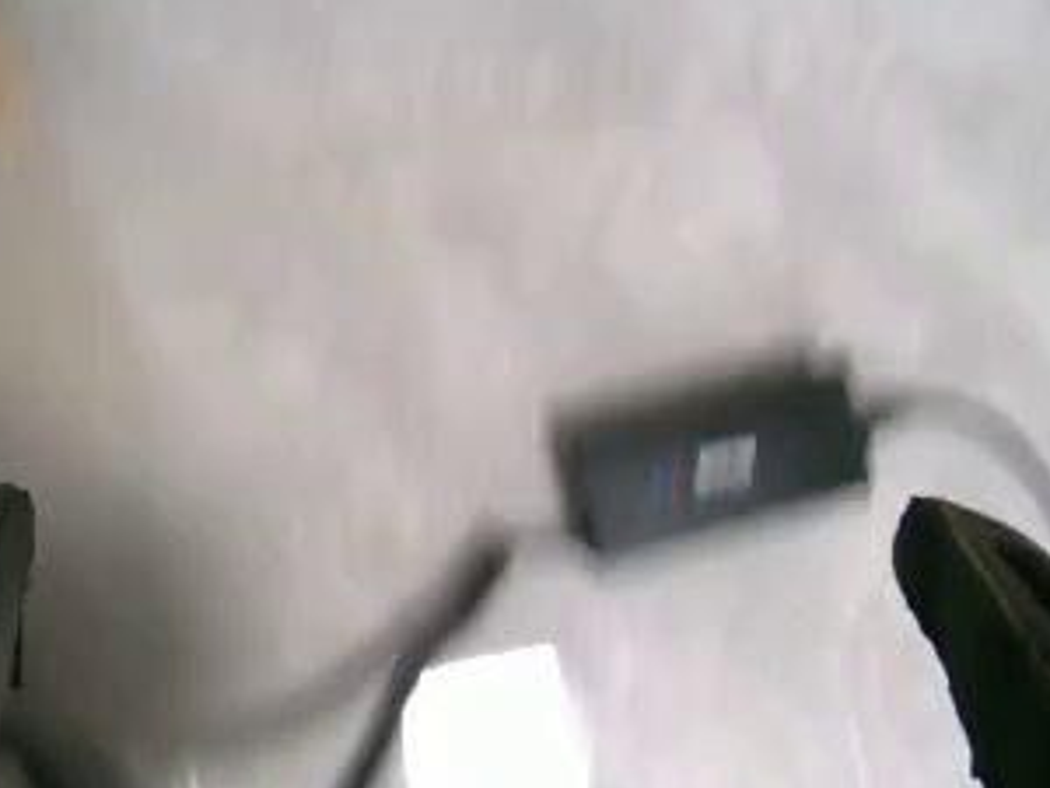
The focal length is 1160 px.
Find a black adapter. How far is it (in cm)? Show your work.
Position in the image: (722, 450)
Edge pixels: (695, 383), (729, 519)
Span in the image = √((729 − 695)² + (519 − 383)²) = 140 px
Real span ≈ 9.8 cm
Depth = focal length × real span ÷ span in the image = 1160 × 9.8 ÷ 140 = 81.2 cm
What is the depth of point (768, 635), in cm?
80.8
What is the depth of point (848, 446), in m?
0.773
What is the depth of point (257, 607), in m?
0.792
